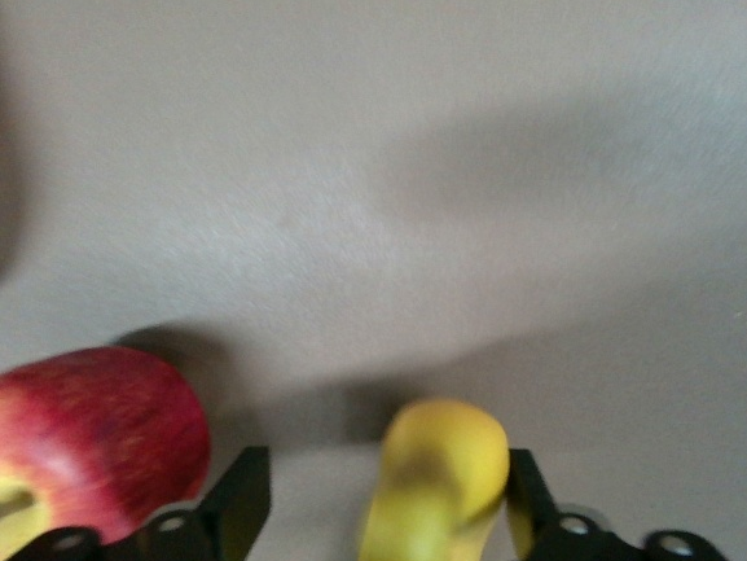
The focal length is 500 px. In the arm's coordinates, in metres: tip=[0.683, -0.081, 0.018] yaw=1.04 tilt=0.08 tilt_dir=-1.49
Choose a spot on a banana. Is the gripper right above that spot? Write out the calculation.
Banana: pixel (427, 496)
Going straight down, the gripper lands at: (386, 484)
Error right in the picture ≈ 0.016 m
Error up in the picture ≈ 0.015 m, ignoring height (the point only appears below the landing spot because of the viewpoint)
Picture right, in the arm's axes = (cos(yaw), sin(yaw)) = (cos(1.04), sin(1.04)) = (0.506, 0.862)
Picture up, in the arm's axes = (-sin(yaw), cos(yaw)) = (-0.862, 0.506)
Move = error right × picture right + error up × picture up = 0.016 × (0.506, 0.862) + 0.015 × (-0.862, 0.506) = (-0.005, 0.021) m
Goal = tip + move = (0.683, -0.081) + (-0.005, 0.021) = (0.678, -0.060) m
Length of the move = √((-0.005)² + 0.021²) = 0.022 m
Lined up (within 0.02 m)? 0.022 ≥ 0.02, so no
